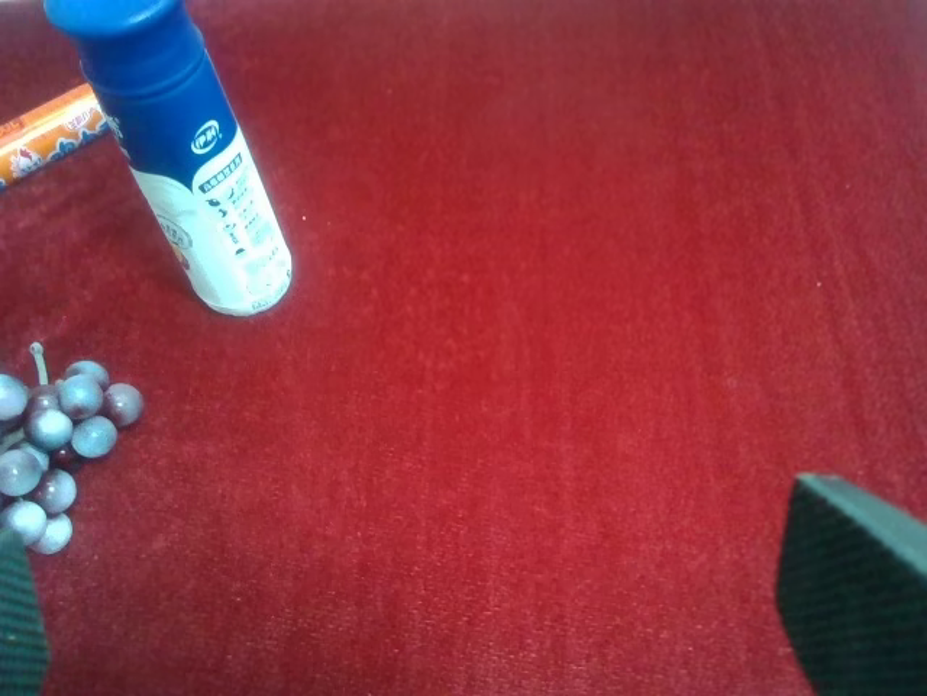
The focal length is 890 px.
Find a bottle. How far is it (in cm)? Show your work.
Location: (196, 174)
Edge pixels: (130, 168), (233, 113)
Span in the image = √((233 − 130)² + (168 − 113)²) = 117 px
Actual span ≈ 4.9 cm
Depth = focal length × actual span ÷ span in the image = 890 × 4.9 ÷ 117 = 37.3 cm
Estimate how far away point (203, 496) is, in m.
0.402
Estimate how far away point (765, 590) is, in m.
0.368
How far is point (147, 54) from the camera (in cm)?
32.2
